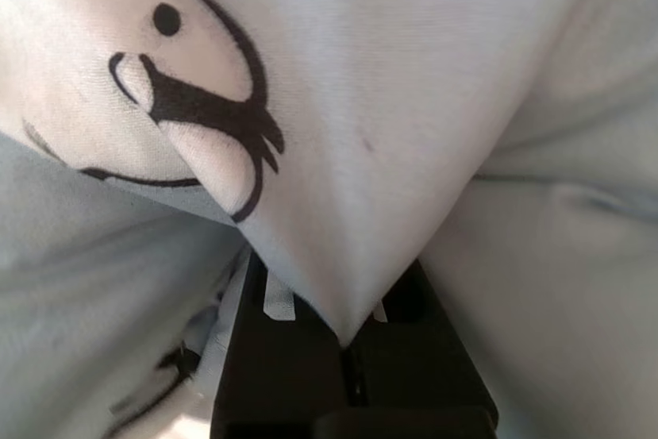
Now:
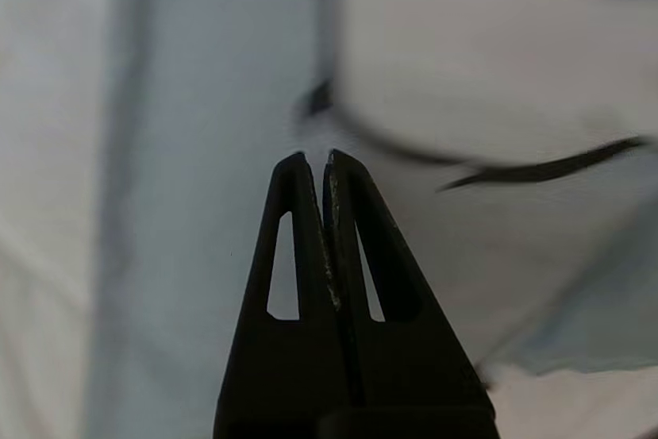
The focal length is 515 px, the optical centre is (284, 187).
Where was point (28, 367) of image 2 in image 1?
out of view
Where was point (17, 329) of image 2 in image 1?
out of view
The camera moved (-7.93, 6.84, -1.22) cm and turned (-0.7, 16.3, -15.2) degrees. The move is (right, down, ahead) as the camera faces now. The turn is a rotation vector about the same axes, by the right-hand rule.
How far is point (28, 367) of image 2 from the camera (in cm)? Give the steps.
Match in image 1: out of view, so can't triangulate
Estimated depth ≈ 31.9 cm
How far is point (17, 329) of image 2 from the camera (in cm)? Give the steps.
Match in image 1: out of view, so can't triangulate
Estimated depth ≈ 31.9 cm
